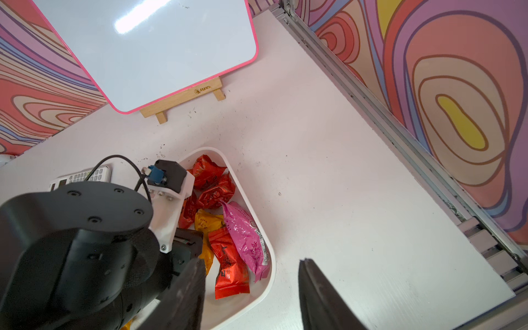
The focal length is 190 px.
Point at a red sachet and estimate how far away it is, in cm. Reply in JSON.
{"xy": [231, 284], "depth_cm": 29.7}
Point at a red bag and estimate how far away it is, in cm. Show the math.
Location: (206, 171)
Opposite edges: (196, 188), (212, 162)
Span in the image = √((212 - 196)² + (188 - 162)²) = 31 px
Real span ≈ 5.9 cm
Distance = focal length × real span / span in the image = 190 × 5.9 / 31 = 36.2 cm
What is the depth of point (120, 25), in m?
0.347
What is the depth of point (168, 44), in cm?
37.4
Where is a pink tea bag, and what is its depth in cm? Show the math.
Location: (244, 233)
Opposite edges: (234, 243), (259, 231)
Span in the image = √((259 - 234)² + (243 - 231)²) = 28 px
Real span ≈ 4.6 cm
Distance = focal length × real span / span in the image = 190 × 4.6 / 28 = 31.2 cm
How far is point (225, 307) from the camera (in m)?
0.291
